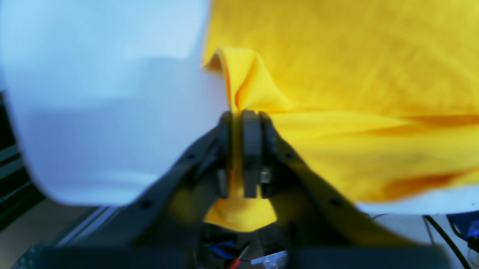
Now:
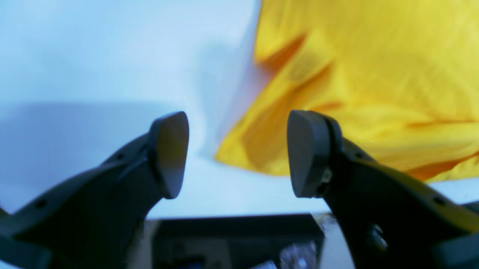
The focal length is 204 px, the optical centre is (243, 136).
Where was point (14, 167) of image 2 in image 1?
[59, 163]
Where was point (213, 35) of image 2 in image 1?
[170, 49]
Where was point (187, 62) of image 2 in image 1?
[153, 76]
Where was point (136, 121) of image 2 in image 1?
[126, 128]
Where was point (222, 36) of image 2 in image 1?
[177, 49]
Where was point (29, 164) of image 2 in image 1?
[66, 161]
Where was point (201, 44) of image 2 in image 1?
[161, 59]
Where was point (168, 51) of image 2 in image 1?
[137, 68]
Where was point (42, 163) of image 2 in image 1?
[74, 160]
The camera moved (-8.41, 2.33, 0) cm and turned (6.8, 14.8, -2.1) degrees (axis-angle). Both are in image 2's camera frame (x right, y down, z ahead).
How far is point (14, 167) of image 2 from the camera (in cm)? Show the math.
In image 1: (59, 163)
Lens distortion: too large to triangulate
Estimated depth ≈ 18.4 cm
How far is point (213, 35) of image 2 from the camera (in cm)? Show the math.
In image 1: (170, 49)
Lens distortion: small
Corrected for the turn = (170, 49) rotated by (-6.8, -14.8, 2.1) degrees = (112, 63)
Parallax in x = 112 - 213 = -101 px
Pixels from centre = 112 - 243 = -131 px
Depth = (focal length · move right - pixels from centre · move ahead) / parallax = (204 · (-8.41) - (-131) · 0) / (-101) = (-1715.64 - 0) / (-101) = -1715.64 / (-101) = 17.0 cm
